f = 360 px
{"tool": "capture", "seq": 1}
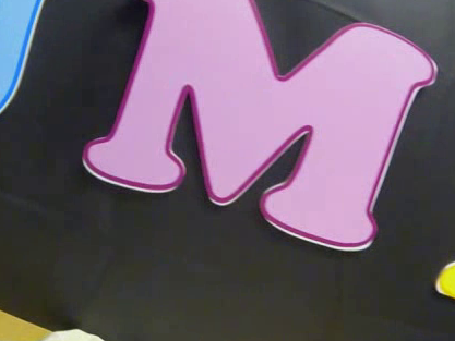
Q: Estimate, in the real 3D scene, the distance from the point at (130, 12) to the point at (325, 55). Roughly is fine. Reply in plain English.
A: Straight-line distance, the point at (130, 12) to the point at (325, 55): 21 centimetres.
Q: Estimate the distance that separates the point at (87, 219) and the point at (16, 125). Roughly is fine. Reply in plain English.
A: A straight line from the point at (87, 219) to the point at (16, 125) would be 16 centimetres long.
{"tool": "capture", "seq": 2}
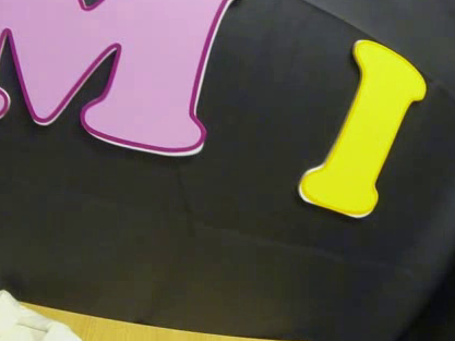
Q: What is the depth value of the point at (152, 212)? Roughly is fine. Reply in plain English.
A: In camera coordinates, the point at (152, 212) has a depth of 45 centimetres.
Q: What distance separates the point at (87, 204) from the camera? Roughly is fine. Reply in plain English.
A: From where the picture was taken, the point at (87, 204) is about 42 centimetres away.
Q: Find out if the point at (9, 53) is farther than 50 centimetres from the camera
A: no
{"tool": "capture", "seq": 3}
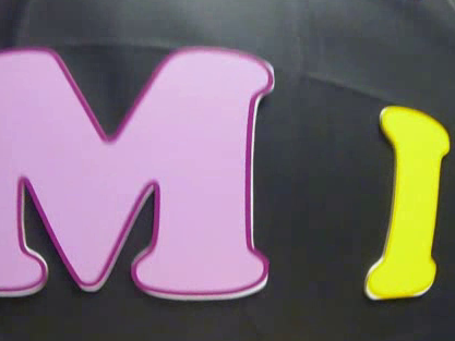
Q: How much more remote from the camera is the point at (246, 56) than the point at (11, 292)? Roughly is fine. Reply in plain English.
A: The difference in camera distance, the point at (246, 56) minus the point at (11, 292), is 10 centimetres.
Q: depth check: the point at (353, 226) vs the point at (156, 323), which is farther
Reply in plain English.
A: Between the point at (353, 226) and the point at (156, 323), the one lying at greater depth is the point at (353, 226).
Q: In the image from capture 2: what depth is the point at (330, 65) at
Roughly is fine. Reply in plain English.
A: The point at (330, 65) sits 45 centimetres from the camera.
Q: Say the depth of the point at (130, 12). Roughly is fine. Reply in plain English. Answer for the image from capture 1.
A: Relative to the camera, the point at (130, 12) sits at a depth of 34 centimetres.
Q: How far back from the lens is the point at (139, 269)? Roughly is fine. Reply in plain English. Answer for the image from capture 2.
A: The distance from the camera to the point at (139, 269) is 48 centimetres.
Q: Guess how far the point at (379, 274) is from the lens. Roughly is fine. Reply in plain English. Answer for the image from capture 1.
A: The camera sees the point at (379, 274) at a depth of 42 centimetres.
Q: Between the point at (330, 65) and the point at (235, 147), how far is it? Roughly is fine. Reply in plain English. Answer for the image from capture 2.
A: Measured point to point, the point at (235, 147) and the point at (330, 65) are 19 centimetres apart.
